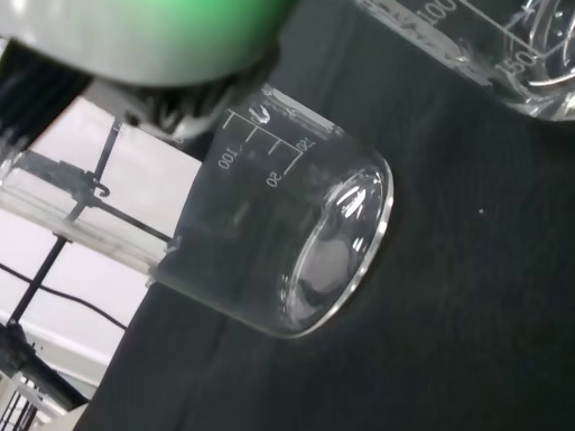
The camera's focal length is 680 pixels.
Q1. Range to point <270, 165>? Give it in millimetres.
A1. About 189 mm

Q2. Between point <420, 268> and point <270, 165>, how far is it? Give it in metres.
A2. About 0.055 m

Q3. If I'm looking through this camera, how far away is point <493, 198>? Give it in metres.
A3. About 0.143 m

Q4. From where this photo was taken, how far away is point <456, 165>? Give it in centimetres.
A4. About 16.5 cm

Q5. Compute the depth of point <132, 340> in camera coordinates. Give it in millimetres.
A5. About 442 mm

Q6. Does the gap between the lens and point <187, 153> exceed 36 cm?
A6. Nope

